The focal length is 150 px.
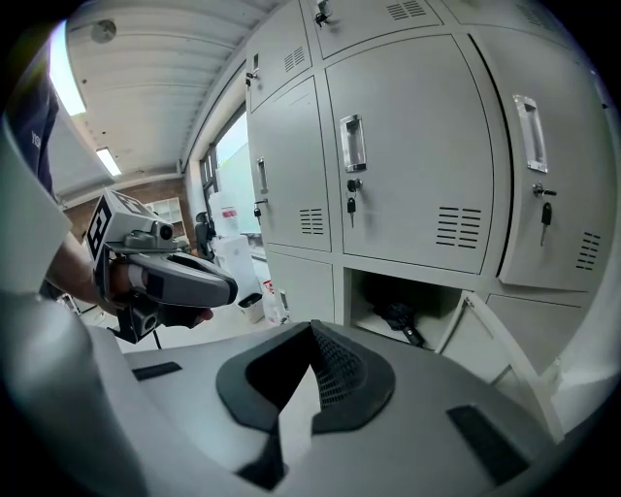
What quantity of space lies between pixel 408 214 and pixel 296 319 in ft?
1.656

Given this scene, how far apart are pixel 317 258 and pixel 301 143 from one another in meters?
0.278

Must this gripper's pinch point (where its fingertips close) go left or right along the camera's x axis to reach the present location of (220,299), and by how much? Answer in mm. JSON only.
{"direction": "left", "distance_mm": 70}

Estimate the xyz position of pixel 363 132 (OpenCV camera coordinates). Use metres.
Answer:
(0.091, -0.200, 0.208)

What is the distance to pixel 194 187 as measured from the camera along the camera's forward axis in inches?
115.41

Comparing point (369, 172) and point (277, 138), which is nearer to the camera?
point (369, 172)

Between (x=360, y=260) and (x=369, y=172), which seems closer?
(x=369, y=172)

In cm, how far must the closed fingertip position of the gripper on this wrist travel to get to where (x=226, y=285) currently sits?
6.9

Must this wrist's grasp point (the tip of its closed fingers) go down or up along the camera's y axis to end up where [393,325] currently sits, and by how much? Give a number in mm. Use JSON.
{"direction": "down", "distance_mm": 165}

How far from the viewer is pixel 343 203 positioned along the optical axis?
27.9 cm

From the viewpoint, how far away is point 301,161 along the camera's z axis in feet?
1.014

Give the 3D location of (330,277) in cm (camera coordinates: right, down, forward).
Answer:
(4.8, 7.3, 35.6)

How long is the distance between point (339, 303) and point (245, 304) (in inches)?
50.75

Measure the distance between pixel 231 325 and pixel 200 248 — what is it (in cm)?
162.2

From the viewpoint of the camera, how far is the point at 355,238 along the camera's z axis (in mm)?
284

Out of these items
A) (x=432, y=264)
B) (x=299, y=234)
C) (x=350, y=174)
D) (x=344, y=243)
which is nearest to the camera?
(x=432, y=264)

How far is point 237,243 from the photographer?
139.1 centimetres

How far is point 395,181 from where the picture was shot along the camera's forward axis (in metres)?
0.206

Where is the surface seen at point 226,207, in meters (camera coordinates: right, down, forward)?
(-0.835, -0.399, 1.306)

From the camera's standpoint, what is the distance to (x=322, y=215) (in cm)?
31.8

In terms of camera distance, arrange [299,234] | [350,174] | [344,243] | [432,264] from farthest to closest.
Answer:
[299,234]
[344,243]
[350,174]
[432,264]

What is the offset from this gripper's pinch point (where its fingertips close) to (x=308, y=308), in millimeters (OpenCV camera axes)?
(-3, 144, 348)

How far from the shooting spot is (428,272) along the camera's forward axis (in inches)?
8.27

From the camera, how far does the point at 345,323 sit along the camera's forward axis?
0.381m

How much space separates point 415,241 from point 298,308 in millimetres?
417

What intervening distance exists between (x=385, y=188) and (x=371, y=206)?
0.039 m
